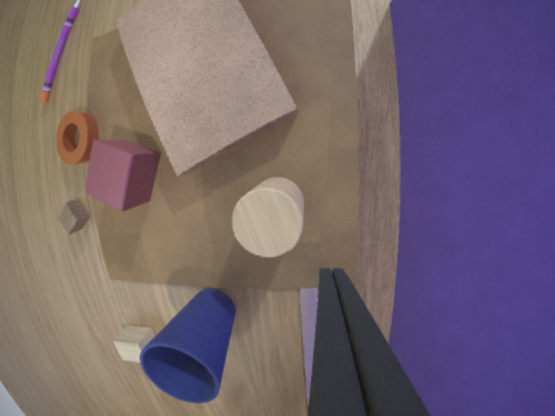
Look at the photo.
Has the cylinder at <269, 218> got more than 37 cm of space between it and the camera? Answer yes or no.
no
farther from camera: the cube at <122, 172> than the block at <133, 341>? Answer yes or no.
no
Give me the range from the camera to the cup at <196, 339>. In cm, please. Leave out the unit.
18.6
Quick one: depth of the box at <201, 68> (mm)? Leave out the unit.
205
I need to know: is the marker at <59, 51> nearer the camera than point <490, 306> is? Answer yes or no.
yes
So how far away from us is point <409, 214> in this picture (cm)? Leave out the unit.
85.0
